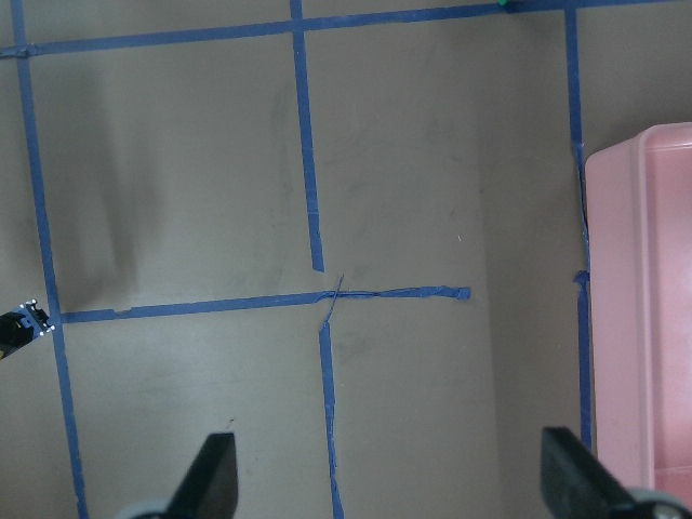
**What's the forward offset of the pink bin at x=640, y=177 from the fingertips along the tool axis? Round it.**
20 centimetres.

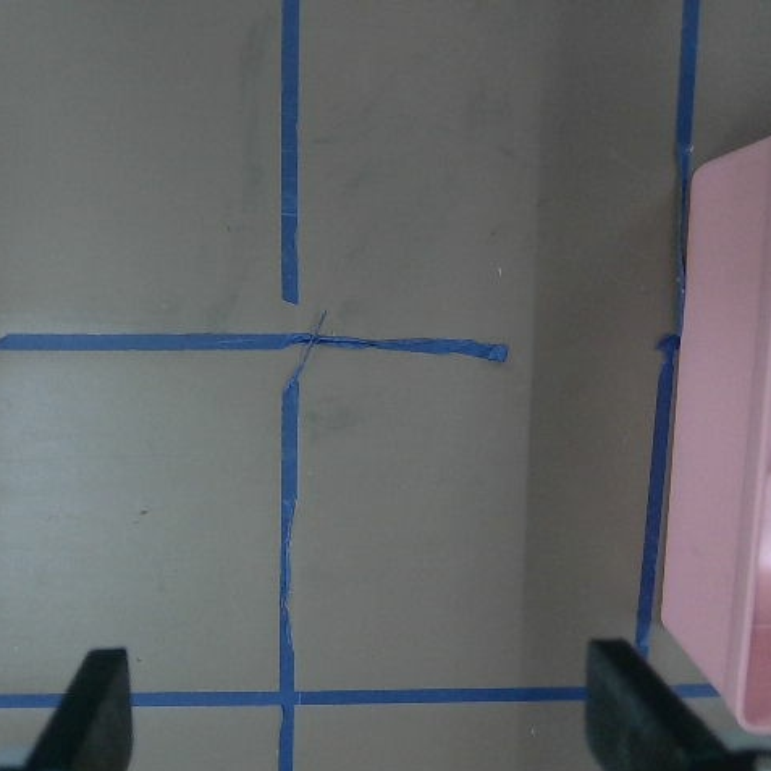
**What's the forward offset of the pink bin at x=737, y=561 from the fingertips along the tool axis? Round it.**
23 centimetres.

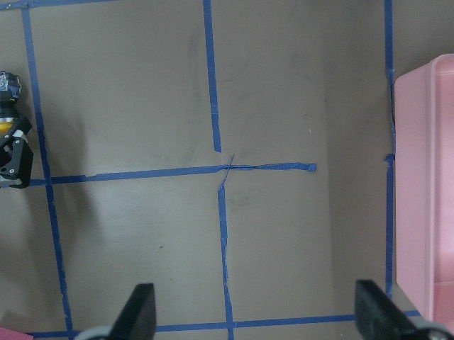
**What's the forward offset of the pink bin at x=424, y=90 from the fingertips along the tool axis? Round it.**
21 centimetres.

